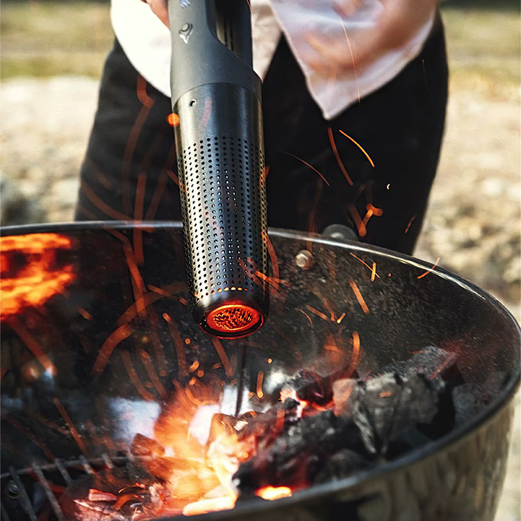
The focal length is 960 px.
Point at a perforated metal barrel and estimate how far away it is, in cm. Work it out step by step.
Pixel: (224, 206)
Opposite edges: (217, 83), (232, 335)
Apparent size = √((232 - 217)² + (335 - 83)²) = 252 px
True size ≈ 17.2 cm
Distance = focal length × true size / apparent size = 960 × 17.2 / 252 = 65.5 cm
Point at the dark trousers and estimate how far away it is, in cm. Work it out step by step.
Pixel: (290, 140)
Opposite edges: (87, 154), (437, 149)
Apparent size = √((437 - 87)² + (154 - 149)²) = 350 px
True size ≈ 35.3 cm
Distance = focal length × true size / apparent size = 960 × 35.3 / 350 = 96.8 cm
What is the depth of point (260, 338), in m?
0.85
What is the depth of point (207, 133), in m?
0.65
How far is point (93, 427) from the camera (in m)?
0.84
